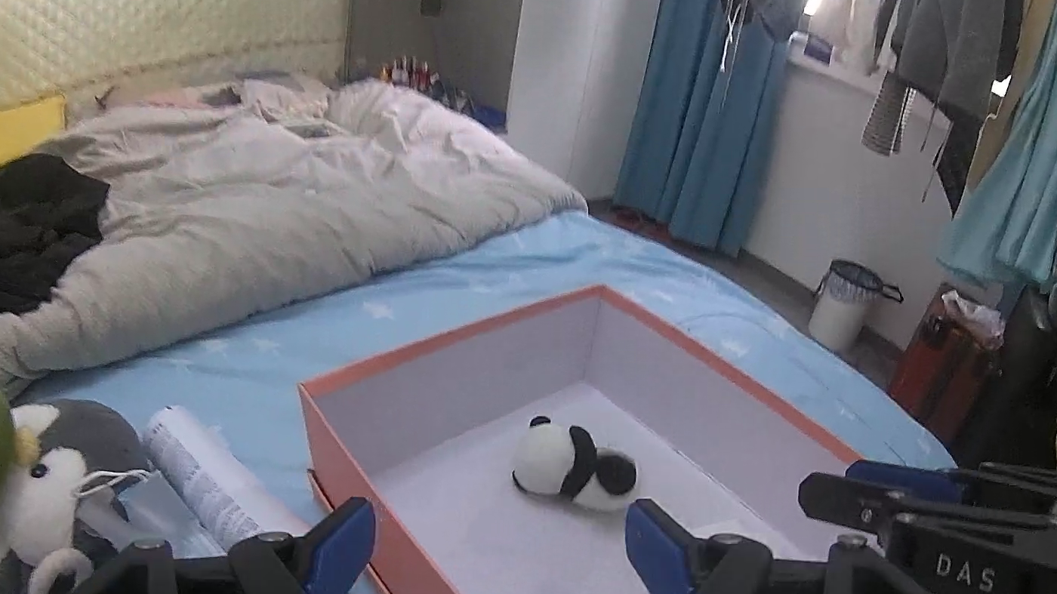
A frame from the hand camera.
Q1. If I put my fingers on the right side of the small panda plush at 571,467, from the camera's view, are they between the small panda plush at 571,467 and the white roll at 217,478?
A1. no

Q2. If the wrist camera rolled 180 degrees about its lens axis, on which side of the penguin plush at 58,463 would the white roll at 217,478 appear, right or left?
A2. left

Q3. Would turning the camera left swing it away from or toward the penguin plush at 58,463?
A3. toward

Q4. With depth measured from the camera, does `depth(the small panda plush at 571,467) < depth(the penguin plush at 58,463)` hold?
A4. no

